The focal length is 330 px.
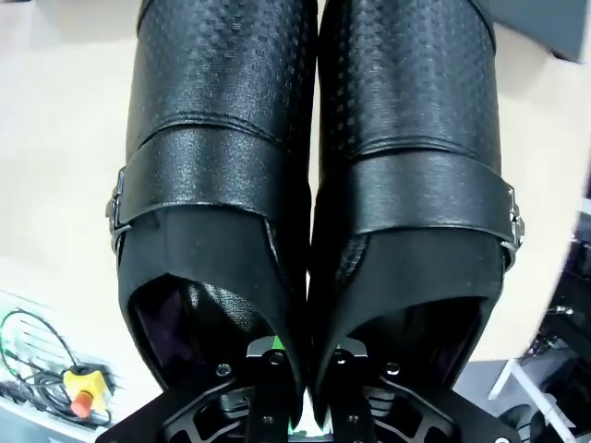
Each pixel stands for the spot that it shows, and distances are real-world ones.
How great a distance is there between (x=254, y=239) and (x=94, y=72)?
1.005 feet

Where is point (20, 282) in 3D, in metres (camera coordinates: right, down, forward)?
(-0.375, 0.074, 0.341)

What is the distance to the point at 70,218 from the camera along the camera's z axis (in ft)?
1.043

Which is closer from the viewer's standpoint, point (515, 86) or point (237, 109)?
point (237, 109)

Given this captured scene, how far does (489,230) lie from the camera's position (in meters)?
0.099

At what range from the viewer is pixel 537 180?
1.015ft

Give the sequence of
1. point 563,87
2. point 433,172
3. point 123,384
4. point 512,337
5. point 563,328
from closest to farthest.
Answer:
point 433,172 < point 563,87 < point 512,337 < point 123,384 < point 563,328

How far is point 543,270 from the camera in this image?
0.342 metres

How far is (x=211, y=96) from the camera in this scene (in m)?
0.106

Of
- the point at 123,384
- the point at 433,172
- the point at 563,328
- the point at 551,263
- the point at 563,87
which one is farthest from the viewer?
the point at 563,328

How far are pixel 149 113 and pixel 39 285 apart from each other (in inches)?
14.95

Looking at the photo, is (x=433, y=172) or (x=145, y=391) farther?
(x=145, y=391)

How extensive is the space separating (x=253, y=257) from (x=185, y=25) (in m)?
0.091

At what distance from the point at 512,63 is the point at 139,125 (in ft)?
1.172

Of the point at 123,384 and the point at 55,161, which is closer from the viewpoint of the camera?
the point at 55,161

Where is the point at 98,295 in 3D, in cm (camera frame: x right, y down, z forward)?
(-23.5, 8.0, 34.4)

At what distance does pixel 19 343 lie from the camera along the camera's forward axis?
1.700ft

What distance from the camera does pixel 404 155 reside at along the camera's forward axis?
0.103 metres

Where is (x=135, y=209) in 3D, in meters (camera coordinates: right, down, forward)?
(-0.056, -0.007, 0.107)

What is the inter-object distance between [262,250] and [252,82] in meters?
0.058

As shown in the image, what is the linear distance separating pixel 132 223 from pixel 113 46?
273 millimetres

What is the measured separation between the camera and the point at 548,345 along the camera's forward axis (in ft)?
4.256

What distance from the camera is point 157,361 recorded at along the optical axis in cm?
12.7
